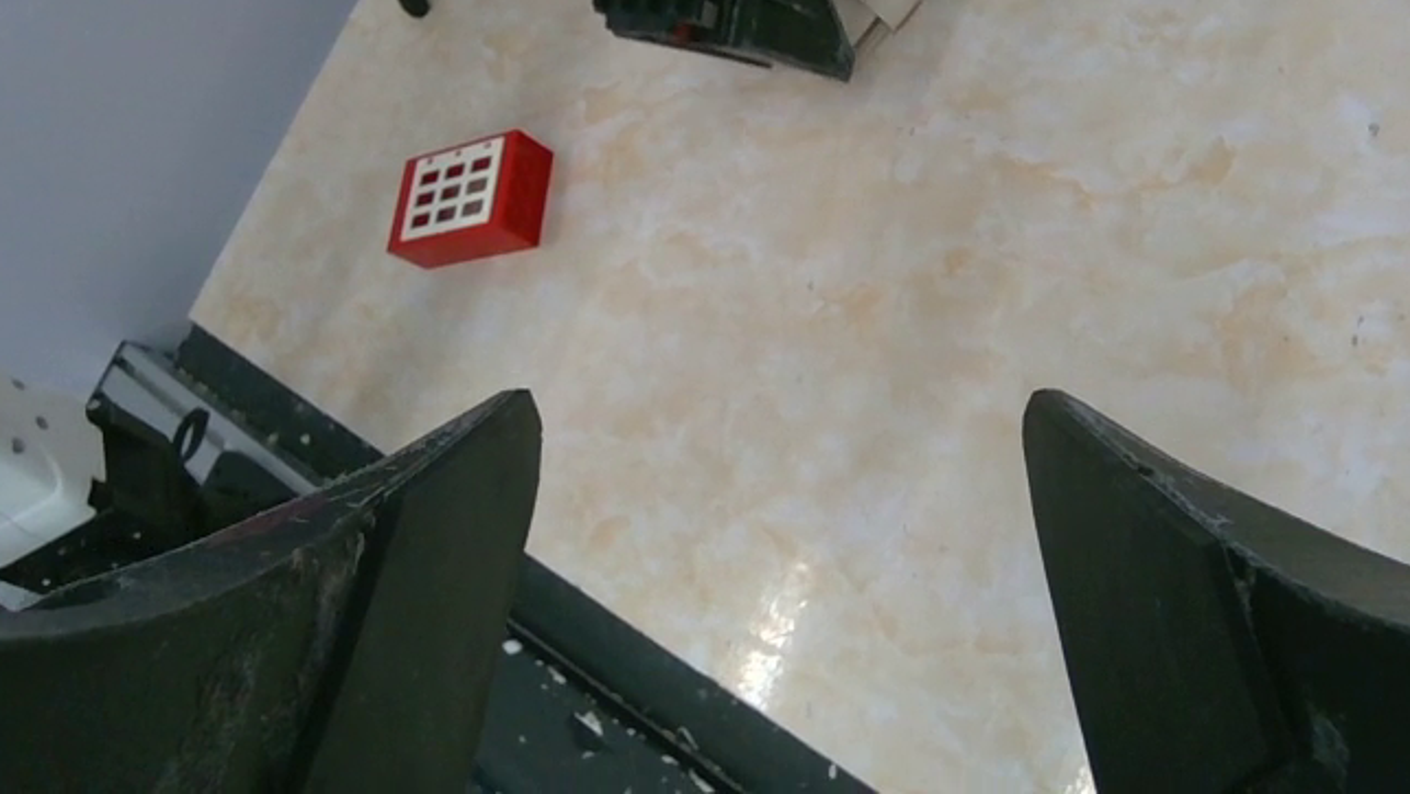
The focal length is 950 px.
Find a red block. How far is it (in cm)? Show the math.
Position in the image: (472, 191)
Endpoints: (458, 145), (481, 257)
Size in pixels = sqrt((481 - 458)^2 + (257 - 145)^2) = 114 px
True size: about 6.9 cm
Depth = focal length * true size / size in pixels = 950 * 6.9 / 114 = 57.5 cm
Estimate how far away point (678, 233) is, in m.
0.51
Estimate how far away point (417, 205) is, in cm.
56.9
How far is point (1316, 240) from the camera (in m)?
0.35
